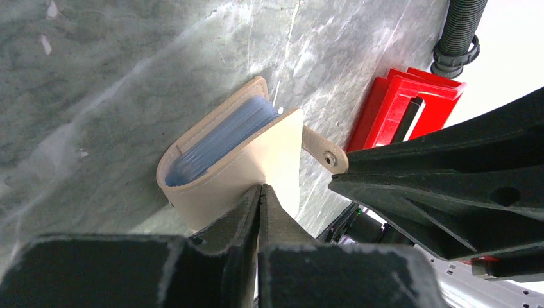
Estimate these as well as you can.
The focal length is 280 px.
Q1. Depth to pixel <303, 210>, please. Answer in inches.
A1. It's roughly 12.7 in from the lens.

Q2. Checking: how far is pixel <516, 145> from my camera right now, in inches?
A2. 4.7 in or so.

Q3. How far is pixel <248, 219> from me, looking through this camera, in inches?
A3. The camera is 3.7 in from pixel <248, 219>.

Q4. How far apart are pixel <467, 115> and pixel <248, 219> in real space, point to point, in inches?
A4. approx 28.5 in

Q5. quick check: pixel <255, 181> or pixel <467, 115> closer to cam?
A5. Pixel <255, 181> is closer.

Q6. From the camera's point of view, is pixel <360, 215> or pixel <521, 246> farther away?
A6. Pixel <360, 215> is the farther one.

